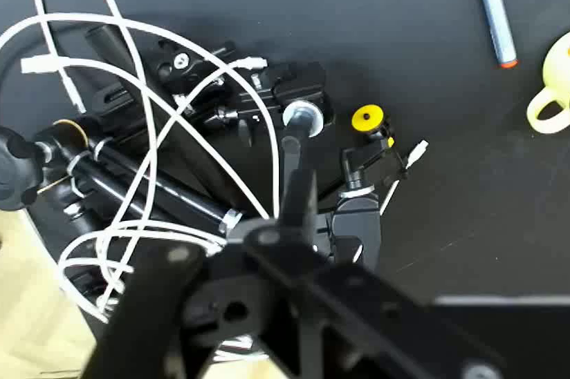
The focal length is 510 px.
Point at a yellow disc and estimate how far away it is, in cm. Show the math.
Pixel: (368, 117)
Endpoints: (352, 126), (382, 111)
Size in pixels = √((382 - 352)² + (126 - 111)²) = 34 px
Physical size ≈ 3.4 cm
Depth = focal length · physical size / size in pixels = 510 · 3.4 / 34 = 51.0 cm
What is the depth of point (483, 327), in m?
0.090
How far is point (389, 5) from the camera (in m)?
0.501
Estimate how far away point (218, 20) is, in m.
0.497
